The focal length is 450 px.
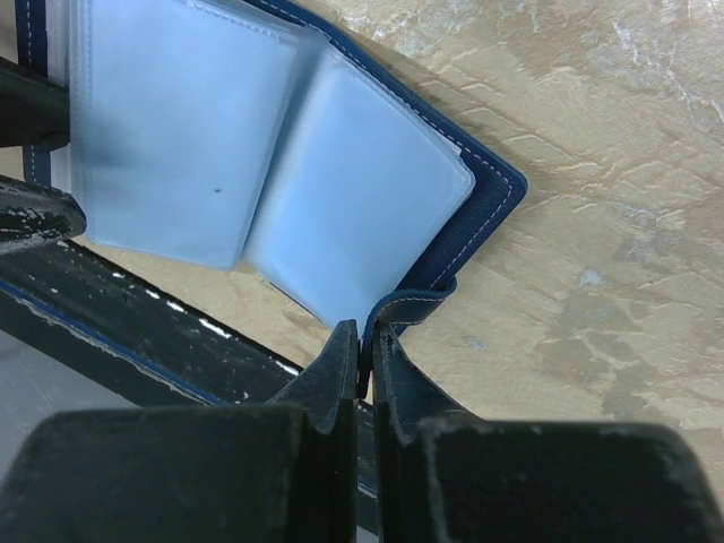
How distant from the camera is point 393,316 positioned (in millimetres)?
147

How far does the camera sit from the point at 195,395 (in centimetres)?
26.4

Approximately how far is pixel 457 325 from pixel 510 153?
7.4 centimetres

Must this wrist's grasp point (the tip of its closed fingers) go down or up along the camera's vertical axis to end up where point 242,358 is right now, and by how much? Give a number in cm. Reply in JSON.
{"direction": "down", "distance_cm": 2.4}

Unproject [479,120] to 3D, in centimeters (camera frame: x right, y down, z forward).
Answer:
(3.3, -4.8, 13.5)

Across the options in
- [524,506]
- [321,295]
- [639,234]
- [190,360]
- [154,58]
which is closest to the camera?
[524,506]

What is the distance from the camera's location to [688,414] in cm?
17.4

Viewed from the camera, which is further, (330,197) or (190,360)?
(190,360)

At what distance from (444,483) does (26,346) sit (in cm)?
35.5

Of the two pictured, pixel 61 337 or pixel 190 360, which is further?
pixel 61 337

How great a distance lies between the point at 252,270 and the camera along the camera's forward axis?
201mm

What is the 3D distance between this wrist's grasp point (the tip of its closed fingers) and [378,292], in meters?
0.02

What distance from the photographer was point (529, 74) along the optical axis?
0.406ft

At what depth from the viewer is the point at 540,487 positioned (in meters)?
0.03

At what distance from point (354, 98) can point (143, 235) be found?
91 mm

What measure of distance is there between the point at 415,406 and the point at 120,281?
20.6 cm

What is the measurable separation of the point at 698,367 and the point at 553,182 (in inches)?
3.57

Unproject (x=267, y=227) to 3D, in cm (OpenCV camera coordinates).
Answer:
(-3.8, -1.9, 16.5)

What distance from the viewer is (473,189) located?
13.5 centimetres

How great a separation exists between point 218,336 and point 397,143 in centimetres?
15.2

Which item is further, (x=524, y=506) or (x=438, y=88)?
(x=438, y=88)

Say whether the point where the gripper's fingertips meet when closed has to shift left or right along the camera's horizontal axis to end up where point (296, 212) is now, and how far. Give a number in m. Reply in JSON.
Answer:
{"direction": "left", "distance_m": 0.024}

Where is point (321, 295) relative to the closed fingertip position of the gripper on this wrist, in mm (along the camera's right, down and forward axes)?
(-17, -11, 20)

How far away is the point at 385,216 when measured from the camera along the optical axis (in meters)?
0.14

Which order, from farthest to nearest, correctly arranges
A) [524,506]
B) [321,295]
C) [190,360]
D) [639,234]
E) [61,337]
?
[61,337]
[190,360]
[321,295]
[639,234]
[524,506]

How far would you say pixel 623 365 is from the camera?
0.17m

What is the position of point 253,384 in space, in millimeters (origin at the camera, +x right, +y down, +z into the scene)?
(-65, 58, 246)
